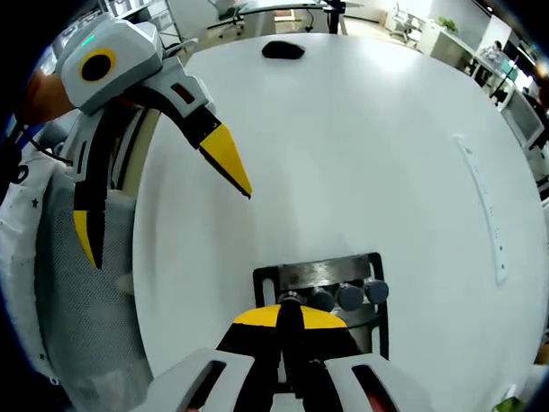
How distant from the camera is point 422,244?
178 mm

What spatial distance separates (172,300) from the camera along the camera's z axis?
0.186 meters

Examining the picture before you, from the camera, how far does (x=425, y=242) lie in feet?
0.583

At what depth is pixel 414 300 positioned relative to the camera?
0.515 ft

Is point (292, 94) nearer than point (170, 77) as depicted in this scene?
No

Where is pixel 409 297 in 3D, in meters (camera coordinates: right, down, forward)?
(0.152, 0.103, 0.159)

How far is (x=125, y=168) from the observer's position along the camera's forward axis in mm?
1219

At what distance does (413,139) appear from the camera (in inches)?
9.02

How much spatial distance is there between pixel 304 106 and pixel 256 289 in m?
0.260

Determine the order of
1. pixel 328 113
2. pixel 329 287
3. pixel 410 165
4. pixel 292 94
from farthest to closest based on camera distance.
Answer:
pixel 292 94 → pixel 328 113 → pixel 410 165 → pixel 329 287

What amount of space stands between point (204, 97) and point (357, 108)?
247mm

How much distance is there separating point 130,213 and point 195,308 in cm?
17.9

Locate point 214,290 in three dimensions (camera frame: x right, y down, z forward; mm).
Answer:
(-66, 91, 187)

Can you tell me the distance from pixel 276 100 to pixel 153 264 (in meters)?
0.300

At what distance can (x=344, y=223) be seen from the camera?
198 mm

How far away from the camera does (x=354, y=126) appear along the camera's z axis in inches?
9.58

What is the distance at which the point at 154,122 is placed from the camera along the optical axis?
4.427ft

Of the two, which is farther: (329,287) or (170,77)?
(329,287)

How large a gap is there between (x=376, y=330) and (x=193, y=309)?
0.672 feet

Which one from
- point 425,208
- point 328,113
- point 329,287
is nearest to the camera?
point 329,287

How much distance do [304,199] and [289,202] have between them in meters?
0.018

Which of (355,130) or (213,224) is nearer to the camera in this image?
(213,224)

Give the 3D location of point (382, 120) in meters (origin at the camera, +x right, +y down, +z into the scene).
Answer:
(0.168, -0.137, 0.245)
